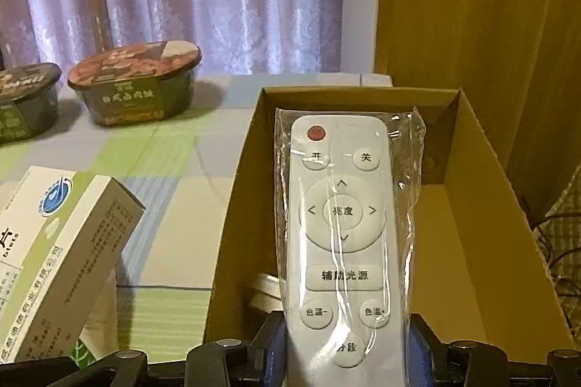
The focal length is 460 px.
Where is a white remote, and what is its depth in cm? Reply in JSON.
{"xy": [345, 375], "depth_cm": 12.6}
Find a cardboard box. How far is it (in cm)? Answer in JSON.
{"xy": [44, 264], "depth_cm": 14.0}
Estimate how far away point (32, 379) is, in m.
0.113
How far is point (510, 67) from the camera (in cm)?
77.9
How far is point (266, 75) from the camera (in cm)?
76.1
